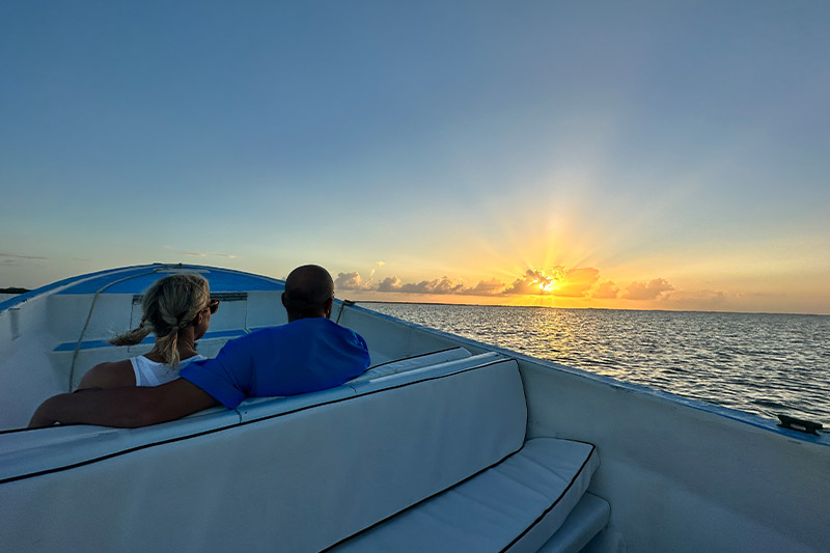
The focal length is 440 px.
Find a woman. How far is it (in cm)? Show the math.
Location: (170, 329)
Endpoints: (79, 389), (206, 281)
Size in pixels = √((206 - 79)² + (389 - 281)²) = 167 px
Real size ≈ 48.4 cm
Depth = focal length · real size / size in pixels = 440 · 48.4 / 167 = 127.5 cm
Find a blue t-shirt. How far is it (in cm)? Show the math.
Location: (281, 361)
Endpoints: (180, 376), (364, 347)
Size in pixels = √((364 - 180)² + (376 - 347)²) = 186 px
Real size ≈ 52.0 cm
Depth = focal length · real size / size in pixels = 440 · 52.0 / 186 = 123.0 cm
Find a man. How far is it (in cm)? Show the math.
Location: (234, 367)
Endpoints: (29, 426), (350, 330)
Size in pixels = √((350 - 29)² + (426 - 330)²) = 335 px
Real size ≈ 91.1 cm
Depth = focal length · real size / size in pixels = 440 · 91.1 / 335 = 119.7 cm
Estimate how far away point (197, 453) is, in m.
0.943
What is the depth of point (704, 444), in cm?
148.6
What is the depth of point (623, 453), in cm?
167.6
